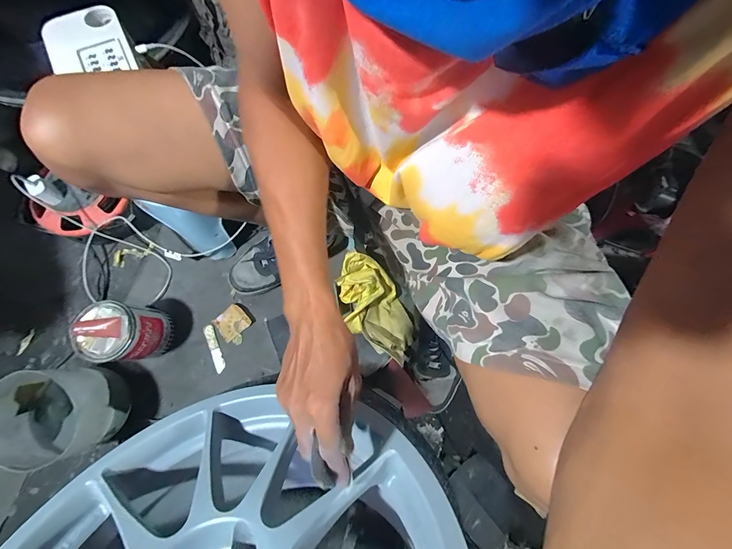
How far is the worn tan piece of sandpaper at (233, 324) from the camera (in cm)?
67.5
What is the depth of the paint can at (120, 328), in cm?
59.6
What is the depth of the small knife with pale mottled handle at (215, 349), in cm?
66.4
